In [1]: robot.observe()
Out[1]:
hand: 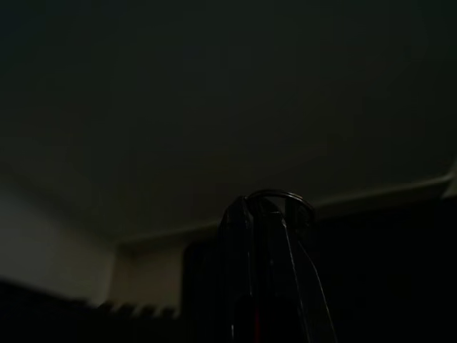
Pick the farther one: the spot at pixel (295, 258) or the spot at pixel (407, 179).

It's the spot at pixel (407, 179).

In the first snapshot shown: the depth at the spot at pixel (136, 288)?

Roughly 81.4 cm.

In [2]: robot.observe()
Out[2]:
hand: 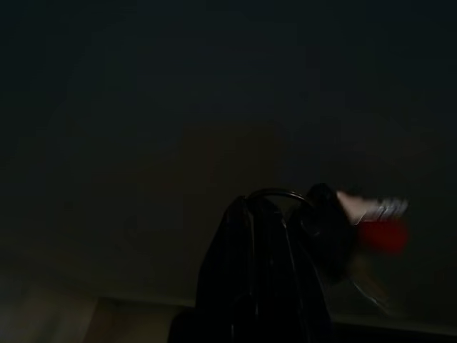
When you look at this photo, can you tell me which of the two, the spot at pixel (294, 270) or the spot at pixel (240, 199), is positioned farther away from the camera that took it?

The spot at pixel (240, 199), I'd say.

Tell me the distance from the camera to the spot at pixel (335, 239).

I'd estimate 10.4 cm.

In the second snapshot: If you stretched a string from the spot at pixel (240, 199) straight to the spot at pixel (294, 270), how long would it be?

Roughly 3.7 cm.

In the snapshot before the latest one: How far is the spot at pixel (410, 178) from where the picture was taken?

72.4 cm or so.

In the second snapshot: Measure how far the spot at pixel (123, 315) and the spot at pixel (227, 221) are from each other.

Straight line: 92.3 cm.

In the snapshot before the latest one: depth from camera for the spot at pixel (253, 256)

I'd estimate 7.5 cm.

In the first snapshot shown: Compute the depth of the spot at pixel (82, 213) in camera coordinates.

The depth is 73.7 cm.

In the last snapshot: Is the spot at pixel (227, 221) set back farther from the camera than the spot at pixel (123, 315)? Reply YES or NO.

NO

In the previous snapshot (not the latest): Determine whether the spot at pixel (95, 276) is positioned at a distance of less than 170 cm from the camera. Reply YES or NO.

YES

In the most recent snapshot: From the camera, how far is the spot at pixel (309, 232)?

Estimated at 10.0 cm.

